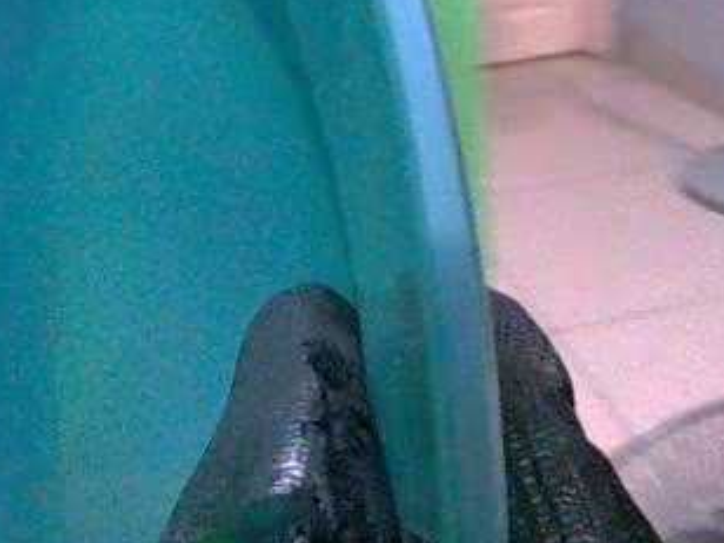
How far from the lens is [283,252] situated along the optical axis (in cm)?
10.9

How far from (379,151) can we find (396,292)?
10 millimetres

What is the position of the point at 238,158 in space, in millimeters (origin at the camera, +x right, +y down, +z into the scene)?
(-15, -14, 115)

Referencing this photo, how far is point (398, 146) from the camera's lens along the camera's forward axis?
0.205 feet

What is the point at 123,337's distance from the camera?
5.91 inches

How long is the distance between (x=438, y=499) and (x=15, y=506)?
0.507 ft

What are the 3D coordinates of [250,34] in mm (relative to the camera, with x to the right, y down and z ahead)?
(-13, -27, 108)

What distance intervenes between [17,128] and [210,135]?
0.236 ft

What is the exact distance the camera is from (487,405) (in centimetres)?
6.2

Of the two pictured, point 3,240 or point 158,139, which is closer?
point 158,139

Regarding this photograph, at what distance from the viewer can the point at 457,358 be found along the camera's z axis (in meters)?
0.062

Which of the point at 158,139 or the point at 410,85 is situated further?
the point at 158,139

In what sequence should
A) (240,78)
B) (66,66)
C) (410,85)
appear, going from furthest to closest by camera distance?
1. (66,66)
2. (240,78)
3. (410,85)

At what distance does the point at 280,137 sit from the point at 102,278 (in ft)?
0.199

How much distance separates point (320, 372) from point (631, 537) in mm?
25

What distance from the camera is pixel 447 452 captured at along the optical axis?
62 millimetres

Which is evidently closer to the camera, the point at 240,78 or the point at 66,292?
the point at 240,78

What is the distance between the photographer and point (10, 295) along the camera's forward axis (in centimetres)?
19.0

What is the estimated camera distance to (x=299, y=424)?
67 mm

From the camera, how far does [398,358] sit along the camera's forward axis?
0.069m

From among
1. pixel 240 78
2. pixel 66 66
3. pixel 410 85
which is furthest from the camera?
pixel 66 66

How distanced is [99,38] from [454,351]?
10.2 centimetres

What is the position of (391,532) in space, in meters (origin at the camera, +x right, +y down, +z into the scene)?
(0.002, 0.018, 0.066)
